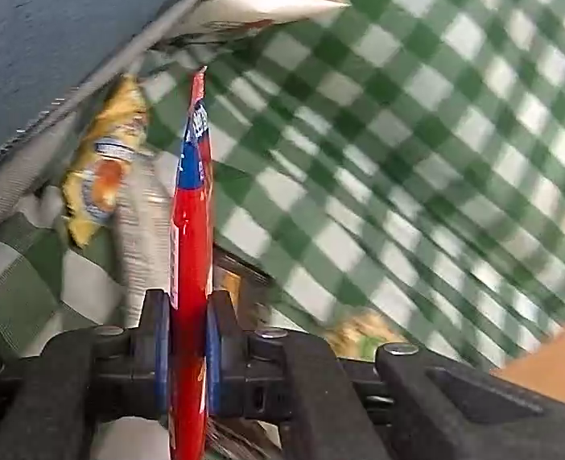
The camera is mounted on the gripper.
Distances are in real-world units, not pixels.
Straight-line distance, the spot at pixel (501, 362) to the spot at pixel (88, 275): 0.39 m.
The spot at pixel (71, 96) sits 0.30 m from the camera.
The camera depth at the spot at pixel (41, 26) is 0.18 m.
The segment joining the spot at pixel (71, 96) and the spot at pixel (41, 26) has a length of 0.12 m.
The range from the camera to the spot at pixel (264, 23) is 0.46 m.
